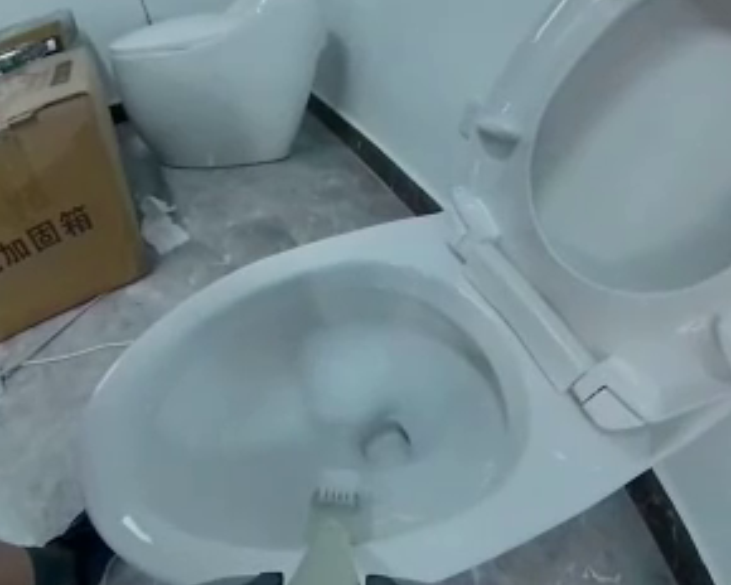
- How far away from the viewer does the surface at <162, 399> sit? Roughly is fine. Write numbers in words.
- thirty-two centimetres
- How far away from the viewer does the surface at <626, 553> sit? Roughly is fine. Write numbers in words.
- fifty-nine centimetres
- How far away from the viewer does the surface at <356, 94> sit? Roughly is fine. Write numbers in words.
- one hundred thirty-five centimetres
